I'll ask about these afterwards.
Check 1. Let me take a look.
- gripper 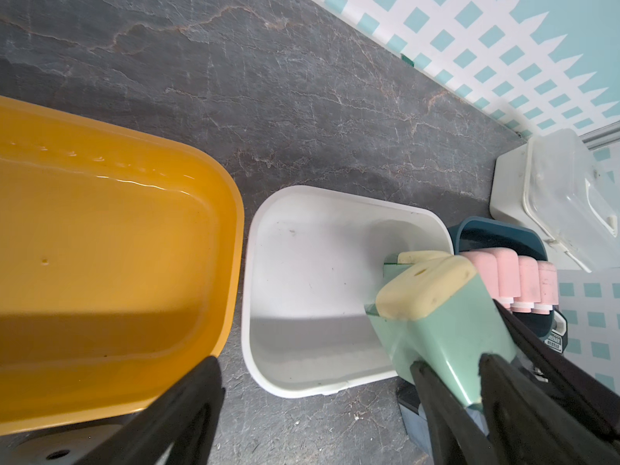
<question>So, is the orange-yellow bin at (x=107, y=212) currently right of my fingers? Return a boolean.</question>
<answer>False</answer>
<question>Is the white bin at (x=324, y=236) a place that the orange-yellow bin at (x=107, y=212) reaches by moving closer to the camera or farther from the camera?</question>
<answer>Farther</answer>
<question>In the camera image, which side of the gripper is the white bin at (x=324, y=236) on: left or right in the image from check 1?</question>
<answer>Left</answer>
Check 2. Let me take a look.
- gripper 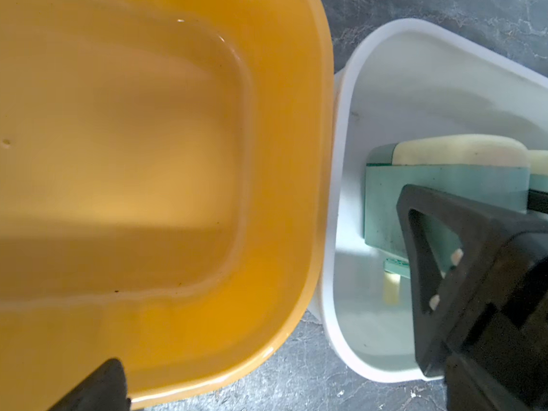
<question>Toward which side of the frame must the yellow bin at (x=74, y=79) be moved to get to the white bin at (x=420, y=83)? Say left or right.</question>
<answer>Right</answer>
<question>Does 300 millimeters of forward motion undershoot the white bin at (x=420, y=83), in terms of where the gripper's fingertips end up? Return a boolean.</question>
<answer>False</answer>
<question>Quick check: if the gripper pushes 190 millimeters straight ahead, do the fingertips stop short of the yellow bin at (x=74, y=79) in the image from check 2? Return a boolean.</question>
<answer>False</answer>
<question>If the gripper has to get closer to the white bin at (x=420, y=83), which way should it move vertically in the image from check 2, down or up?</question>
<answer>Up</answer>
